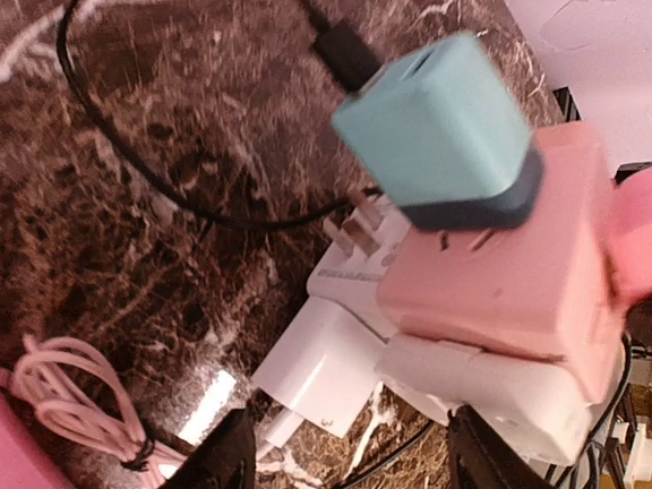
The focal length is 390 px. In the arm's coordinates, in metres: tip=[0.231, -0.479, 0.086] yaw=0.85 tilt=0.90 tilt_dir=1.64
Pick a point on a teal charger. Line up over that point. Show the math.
Teal charger: pixel (437, 129)
Where the gripper would land: (278, 396)
Gap right in the picture ≈ -0.004 m
Gap up in the picture ≈ 0.070 m
Picture right, in the arm's axes = (cos(yaw), sin(yaw)) = (cos(0.85), sin(0.85)) = (0.660, 0.751)
Picture up, in the arm's axes = (-sin(yaw), cos(yaw)) = (-0.751, 0.660)
Move = gap right × picture right + gap up × picture up = -0.004 × (0.660, 0.751) + 0.070 × (-0.751, 0.660) = (-0.055, 0.043) m
Goal = tip + move = (0.231, -0.479) + (-0.055, 0.043) = (0.176, -0.436) m
Distance to move = √((-0.055)² + 0.043²) = 0.070 m
Lined up before the move (within 0.02 m)? 0.070 ≥ 0.02, so no
